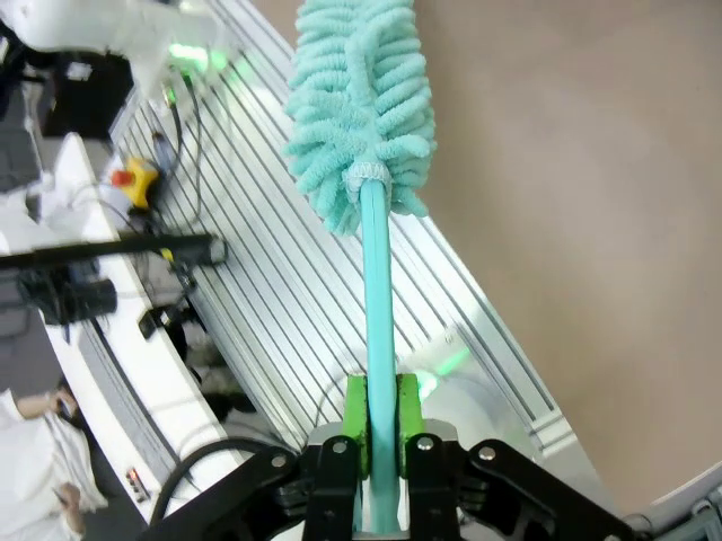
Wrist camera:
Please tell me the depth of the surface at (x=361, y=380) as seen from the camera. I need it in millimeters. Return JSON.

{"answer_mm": 138}

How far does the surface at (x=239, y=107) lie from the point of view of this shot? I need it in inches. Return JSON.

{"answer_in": 25.2}

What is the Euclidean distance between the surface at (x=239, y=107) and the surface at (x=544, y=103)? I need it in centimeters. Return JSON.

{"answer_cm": 51.1}

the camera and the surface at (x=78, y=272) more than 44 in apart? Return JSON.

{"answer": false}

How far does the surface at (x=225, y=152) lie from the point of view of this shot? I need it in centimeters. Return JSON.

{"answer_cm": 66.9}

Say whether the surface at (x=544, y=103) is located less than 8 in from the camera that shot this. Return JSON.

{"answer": false}

